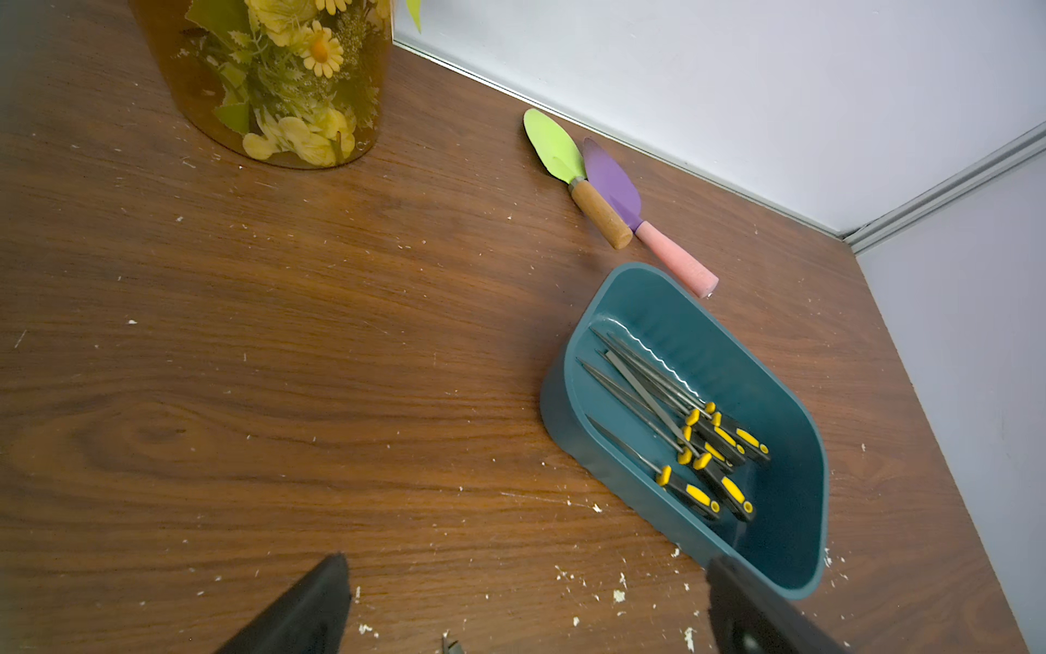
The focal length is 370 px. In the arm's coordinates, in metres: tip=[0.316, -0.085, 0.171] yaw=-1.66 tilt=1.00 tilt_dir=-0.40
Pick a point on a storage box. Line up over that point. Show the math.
Storage box: pixel (557, 407)
Spot straight below the gripper: (413, 558)
Error right in the image ≈ 0.078 m
Error up in the image ≈ 0.085 m
Image right, in the arm's axes = (cos(yaw), sin(yaw)) = (cos(-1.66), sin(-1.66)) = (-0.089, -0.996)
Image up, in the arm's axes = (-sin(yaw), cos(yaw)) = (0.996, -0.089)
Move = error right × image right + error up × image up = 0.078 × (-0.089, -0.996) + 0.085 × (0.996, -0.089) = (0.078, -0.085) m
New position = tip + move = (0.316, -0.085) + (0.078, -0.085) = (0.394, -0.170) m
Distance to move = √(0.078² + (-0.085)²) = 0.115 m
Already lined up (within 0.02 m)? 0.115 ≥ 0.02, so no
